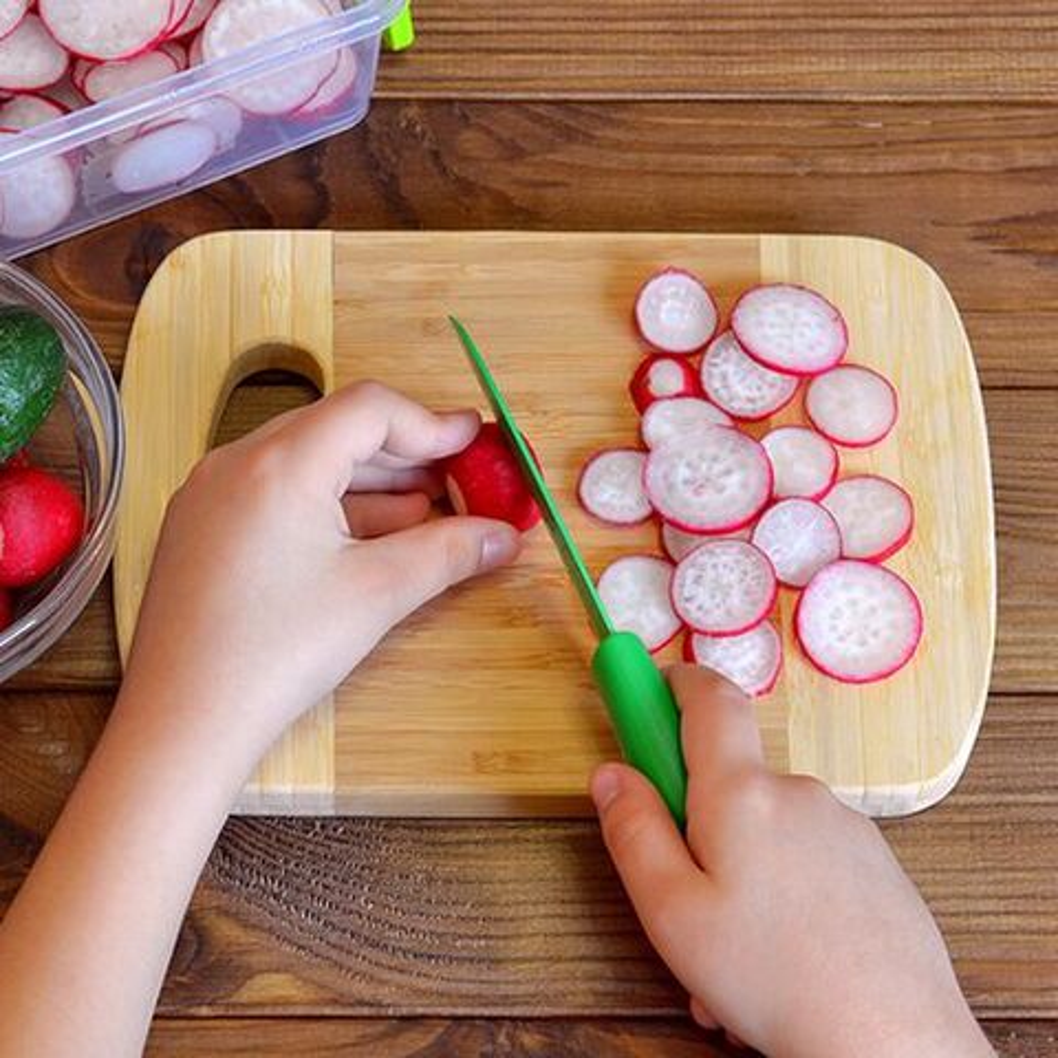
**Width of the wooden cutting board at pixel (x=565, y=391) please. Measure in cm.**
18.2 centimeters

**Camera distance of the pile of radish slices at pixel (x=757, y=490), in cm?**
87.0 centimeters

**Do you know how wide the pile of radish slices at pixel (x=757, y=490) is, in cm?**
9.4 centimeters

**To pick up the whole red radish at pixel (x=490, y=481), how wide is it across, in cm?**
3.0 centimeters

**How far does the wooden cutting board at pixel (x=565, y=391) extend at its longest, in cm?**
27.6 centimeters

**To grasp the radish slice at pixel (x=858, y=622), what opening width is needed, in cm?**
3.7 centimeters

